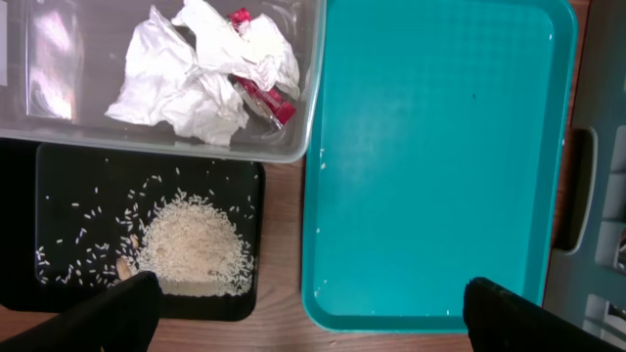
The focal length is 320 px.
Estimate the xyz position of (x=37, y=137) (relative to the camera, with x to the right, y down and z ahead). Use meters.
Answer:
(-0.235, -0.034, 0.266)

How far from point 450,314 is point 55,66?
0.55 meters

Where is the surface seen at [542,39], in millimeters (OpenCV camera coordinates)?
(271, -164, 374)

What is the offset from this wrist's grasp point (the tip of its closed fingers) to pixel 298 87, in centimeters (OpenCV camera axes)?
(-1.6, -13.0, 24.6)

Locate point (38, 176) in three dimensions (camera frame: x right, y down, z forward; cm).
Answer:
(-31.0, -0.1, 35.3)

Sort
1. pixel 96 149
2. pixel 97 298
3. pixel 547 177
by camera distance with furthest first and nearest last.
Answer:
pixel 547 177, pixel 96 149, pixel 97 298

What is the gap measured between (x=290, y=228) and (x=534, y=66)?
1.151ft

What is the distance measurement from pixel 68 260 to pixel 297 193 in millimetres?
277

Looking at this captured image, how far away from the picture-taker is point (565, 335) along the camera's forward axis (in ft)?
0.20

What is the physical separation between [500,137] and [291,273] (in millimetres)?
303

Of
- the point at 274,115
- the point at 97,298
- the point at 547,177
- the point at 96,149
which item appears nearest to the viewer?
the point at 97,298

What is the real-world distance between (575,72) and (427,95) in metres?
0.19

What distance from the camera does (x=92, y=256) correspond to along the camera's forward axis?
36.6 centimetres

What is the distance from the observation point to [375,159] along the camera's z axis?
0.38 meters

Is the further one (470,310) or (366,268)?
(366,268)

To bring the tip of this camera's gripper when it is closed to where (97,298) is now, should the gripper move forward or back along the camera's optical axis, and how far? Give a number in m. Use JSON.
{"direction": "back", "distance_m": 0.022}

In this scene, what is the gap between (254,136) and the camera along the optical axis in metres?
0.36

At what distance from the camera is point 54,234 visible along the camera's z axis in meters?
0.36

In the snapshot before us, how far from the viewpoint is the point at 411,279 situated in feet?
1.30

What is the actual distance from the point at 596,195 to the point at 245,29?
42.9cm

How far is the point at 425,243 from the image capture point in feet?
1.29

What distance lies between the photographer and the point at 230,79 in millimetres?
324

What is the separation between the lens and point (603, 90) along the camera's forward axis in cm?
35.8

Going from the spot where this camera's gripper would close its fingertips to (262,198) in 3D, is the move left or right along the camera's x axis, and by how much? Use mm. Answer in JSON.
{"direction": "left", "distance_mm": 60}

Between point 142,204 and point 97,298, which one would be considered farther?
point 142,204

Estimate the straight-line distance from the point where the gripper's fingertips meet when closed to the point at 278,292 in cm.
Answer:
31.6

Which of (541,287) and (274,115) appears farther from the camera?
(541,287)
